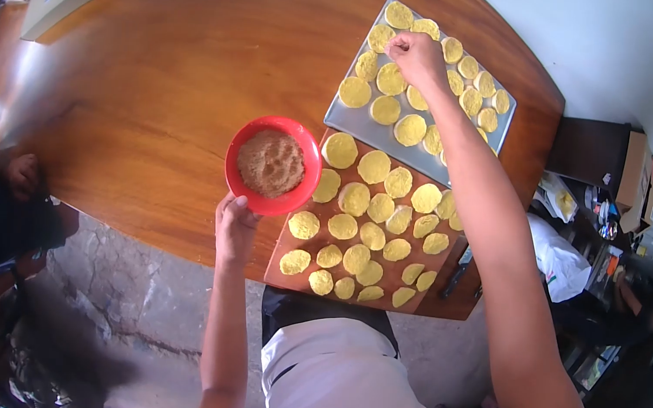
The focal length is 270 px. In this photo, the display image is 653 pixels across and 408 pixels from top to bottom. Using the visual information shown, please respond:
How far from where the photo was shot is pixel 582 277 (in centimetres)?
103.7

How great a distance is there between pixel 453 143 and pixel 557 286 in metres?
1.630

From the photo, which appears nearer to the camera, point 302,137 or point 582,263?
point 302,137

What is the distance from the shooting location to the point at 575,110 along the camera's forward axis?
658mm

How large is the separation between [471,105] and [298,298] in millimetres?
605

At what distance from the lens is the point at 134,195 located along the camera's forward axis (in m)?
0.444

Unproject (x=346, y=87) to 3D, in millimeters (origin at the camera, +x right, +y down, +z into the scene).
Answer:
(34, -221, 474)

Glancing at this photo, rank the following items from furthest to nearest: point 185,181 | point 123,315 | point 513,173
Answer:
point 123,315 > point 513,173 > point 185,181

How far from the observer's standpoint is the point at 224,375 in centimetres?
32.4

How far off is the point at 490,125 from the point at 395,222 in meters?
0.360

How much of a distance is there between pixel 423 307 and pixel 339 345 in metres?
0.380

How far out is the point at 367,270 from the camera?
577 mm

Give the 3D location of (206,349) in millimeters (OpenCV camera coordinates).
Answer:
(-196, 225, 346)

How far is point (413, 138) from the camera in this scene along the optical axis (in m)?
0.532

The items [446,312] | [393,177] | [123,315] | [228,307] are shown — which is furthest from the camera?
[123,315]

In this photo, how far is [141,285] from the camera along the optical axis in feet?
4.148

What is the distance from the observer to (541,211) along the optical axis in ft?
4.961

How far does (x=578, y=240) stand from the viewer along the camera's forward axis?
1.480 metres

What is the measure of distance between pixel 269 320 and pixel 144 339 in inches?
60.86

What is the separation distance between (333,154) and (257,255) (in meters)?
0.261

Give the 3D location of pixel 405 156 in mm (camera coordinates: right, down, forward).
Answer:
(172, -107, 568)

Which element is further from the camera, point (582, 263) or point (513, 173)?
point (582, 263)

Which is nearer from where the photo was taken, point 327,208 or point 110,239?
point 327,208
